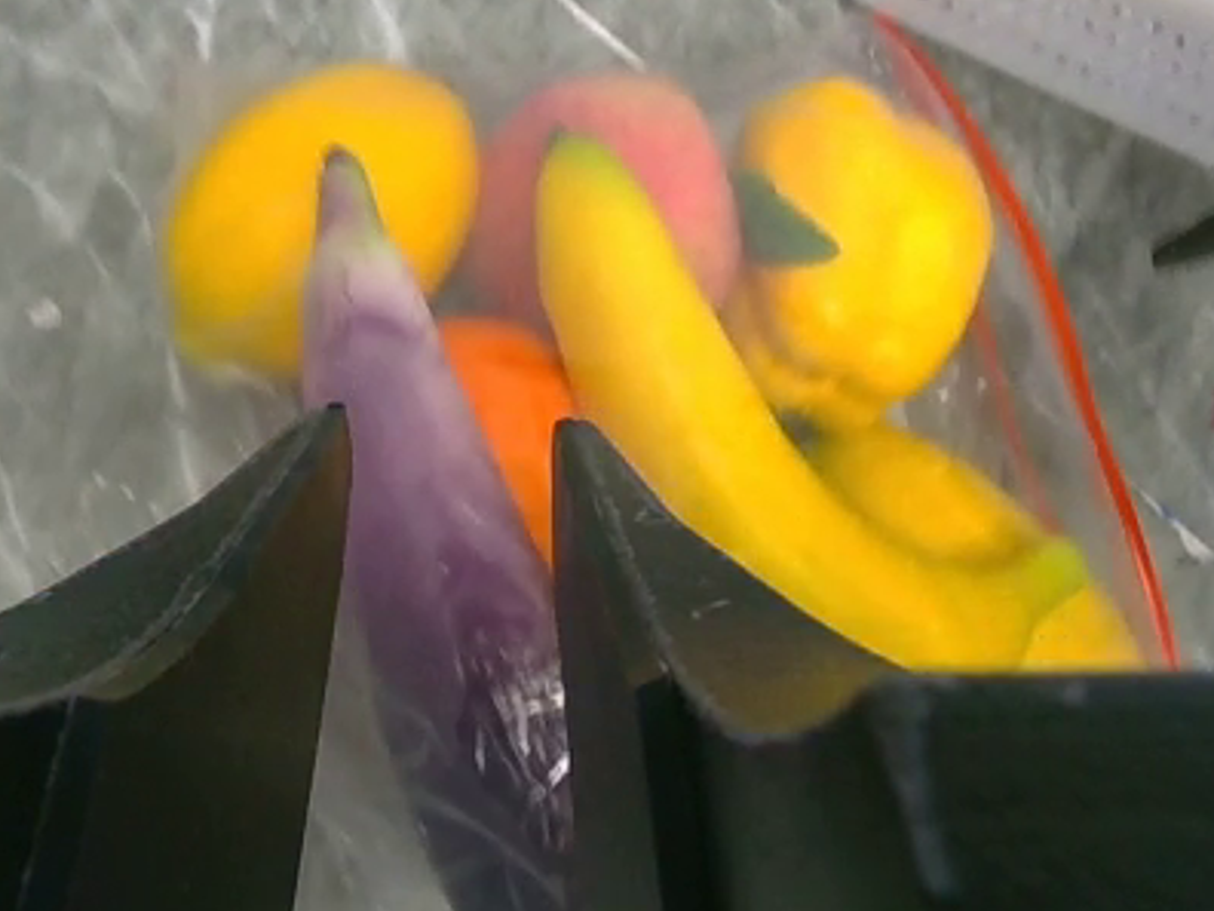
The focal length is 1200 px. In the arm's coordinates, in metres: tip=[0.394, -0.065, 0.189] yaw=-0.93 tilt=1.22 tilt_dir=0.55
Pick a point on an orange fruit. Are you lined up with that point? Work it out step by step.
Orange fruit: pixel (510, 375)
Spot straight below the gripper: (372, 521)
Gap right in the picture ≈ 0.034 m
Gap up in the picture ≈ 0.039 m
Picture right, in the arm's axes = (cos(yaw), sin(yaw)) = (cos(-0.93), sin(-0.93)) = (0.598, -0.802)
Picture up, in the arm's axes = (-sin(yaw), cos(yaw)) = (0.802, 0.598)
Move = gap right · picture right + gap up · picture up = 0.034 · (0.598, -0.802) + 0.039 · (0.802, 0.598) = (0.052, -0.004) m
Goal = tip + move = (0.394, -0.065) + (0.052, -0.004) = (0.446, -0.069) m
Distance to move = √(0.052² + (-0.004)²) = 0.052 m
Lined up (within 0.02 m)? 0.052 ≥ 0.02, so no
